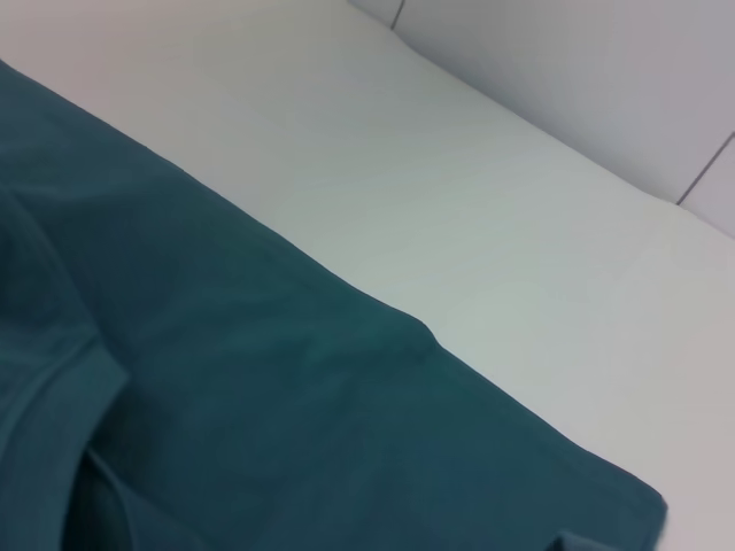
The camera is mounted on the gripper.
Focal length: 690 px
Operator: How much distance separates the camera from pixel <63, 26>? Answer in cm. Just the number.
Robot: 54.8
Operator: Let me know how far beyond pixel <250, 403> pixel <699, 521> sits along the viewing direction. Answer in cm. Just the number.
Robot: 6.8
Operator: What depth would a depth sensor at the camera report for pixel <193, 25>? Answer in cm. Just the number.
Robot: 64.8
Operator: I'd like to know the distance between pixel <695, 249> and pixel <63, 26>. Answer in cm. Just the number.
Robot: 62.4
